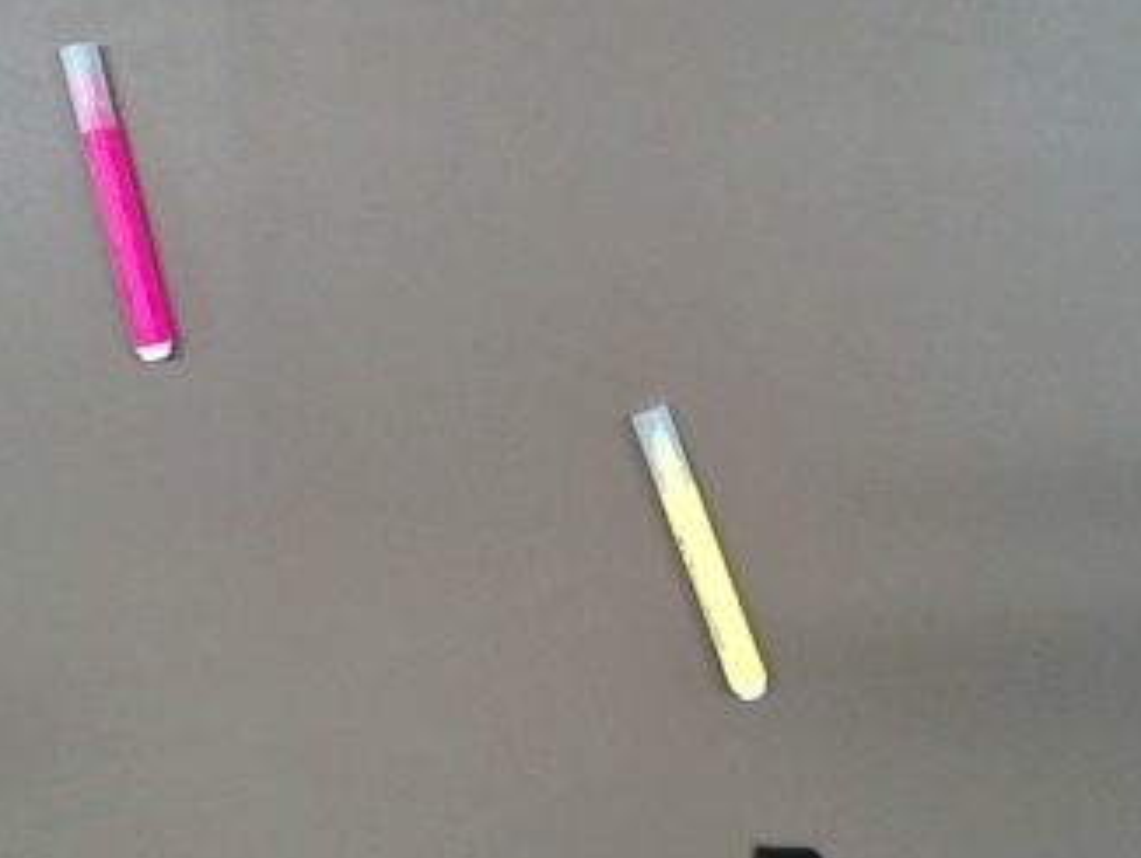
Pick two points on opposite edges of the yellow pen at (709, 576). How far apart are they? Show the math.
Real size ≈ 13.2 cm
Endpoints: (648, 408), (754, 697)
Size in the image = √((754 − 648)² + (697 − 408)²) = 308 px
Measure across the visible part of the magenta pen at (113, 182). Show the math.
Real size ≈ 13.3 cm
Endpoints: (77, 44), (159, 359)
Size in the image = √((159 − 77)² + (359 − 44)²) = 325 px
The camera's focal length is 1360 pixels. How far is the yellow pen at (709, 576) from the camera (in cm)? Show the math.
Distance from the camera = focal length × real size / size in the image = 1360 × 13.2 / 308 = 58.3 cm
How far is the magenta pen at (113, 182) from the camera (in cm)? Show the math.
Distance from the camera = focal length × real size / size in the image = 1360 × 13.3 / 325 = 55.7 cm
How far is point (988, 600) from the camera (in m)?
0.571
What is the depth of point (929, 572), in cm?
57.1
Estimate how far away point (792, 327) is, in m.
0.560
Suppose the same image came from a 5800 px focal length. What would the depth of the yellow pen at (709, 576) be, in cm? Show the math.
Distance from the camera = focal length × real size / size in the image = 5800 × 13.2 / 308 = 248.6 cm
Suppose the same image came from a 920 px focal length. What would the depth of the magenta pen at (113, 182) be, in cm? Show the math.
Distance from the camera = focal length × real size / size in the image = 920 × 13.3 / 325 = 37.6 cm
